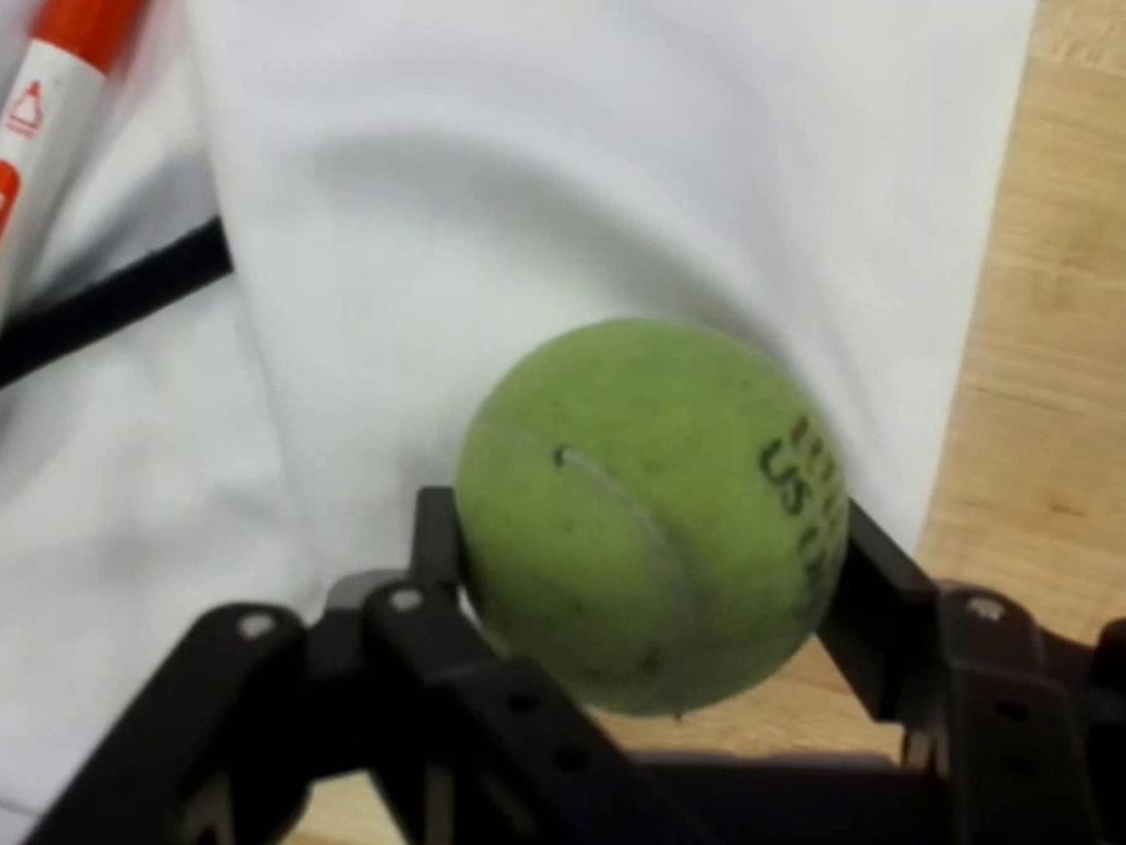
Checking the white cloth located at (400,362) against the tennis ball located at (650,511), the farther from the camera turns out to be the white cloth.
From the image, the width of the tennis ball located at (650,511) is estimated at 0.057 metres.
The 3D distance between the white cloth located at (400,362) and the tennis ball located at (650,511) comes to 0.085 metres.
